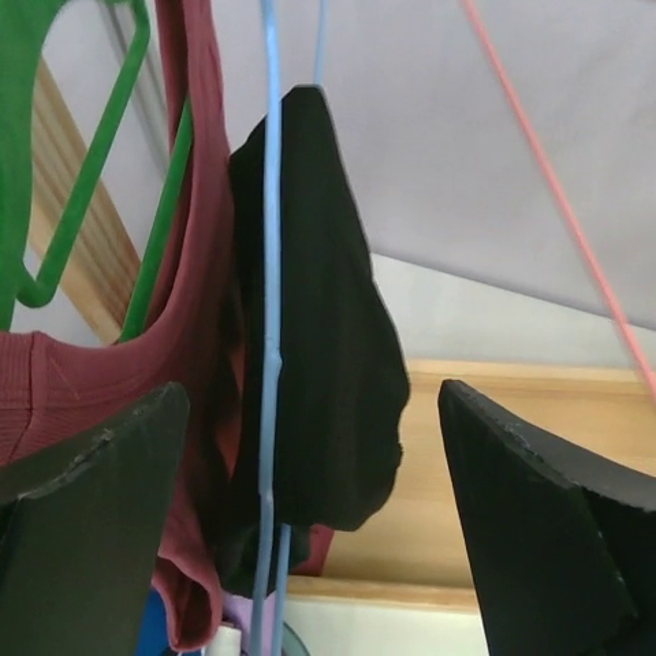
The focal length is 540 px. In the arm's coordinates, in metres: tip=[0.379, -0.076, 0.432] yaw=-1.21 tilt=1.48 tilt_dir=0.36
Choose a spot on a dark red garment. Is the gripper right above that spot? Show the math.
Dark red garment: at (82, 397)
Spot straight below the gripper: (323, 594)
Offset right in the picture ≈ -0.074 m
Offset up in the picture ≈ 0.009 m
Picture right, in the arm's axes = (cos(yaw), sin(yaw)) = (cos(-1.21), sin(-1.21)) = (0.353, -0.936)
Picture up, in the arm's axes = (-sin(yaw), cos(yaw)) = (0.936, 0.353)
Move = offset right × picture right + offset up × picture up = -0.074 × (0.353, -0.936) + 0.009 × (0.936, 0.353) = (-0.018, 0.072) m
Target = tip + move = (0.379, -0.076) + (-0.018, 0.072) = (0.361, -0.004) m
Distance to move = √((-0.018)² + 0.072²) = 0.074 m
Lined up (within 0.02 m)? 0.074 ≥ 0.02, so no
